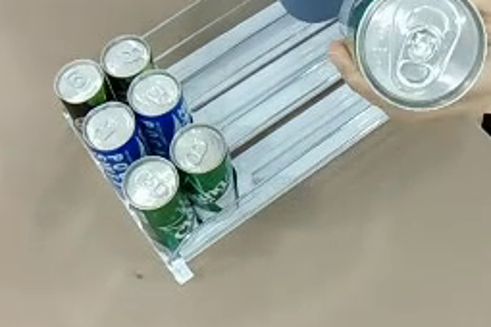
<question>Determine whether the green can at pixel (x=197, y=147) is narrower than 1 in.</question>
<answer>no</answer>
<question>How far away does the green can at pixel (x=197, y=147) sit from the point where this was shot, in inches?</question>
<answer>24.6 in</answer>
